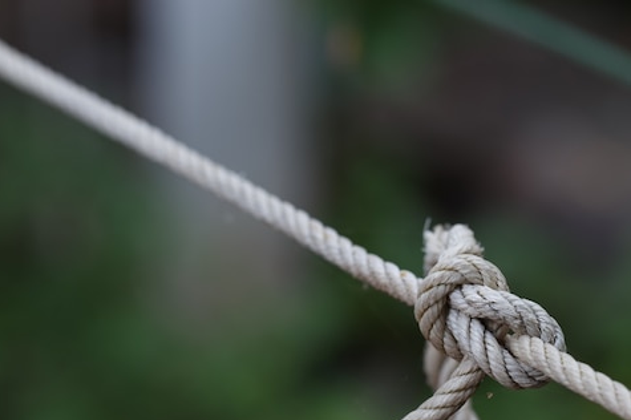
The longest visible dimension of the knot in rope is four centimetres.
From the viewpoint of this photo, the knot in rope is thirty-two centimetres away.
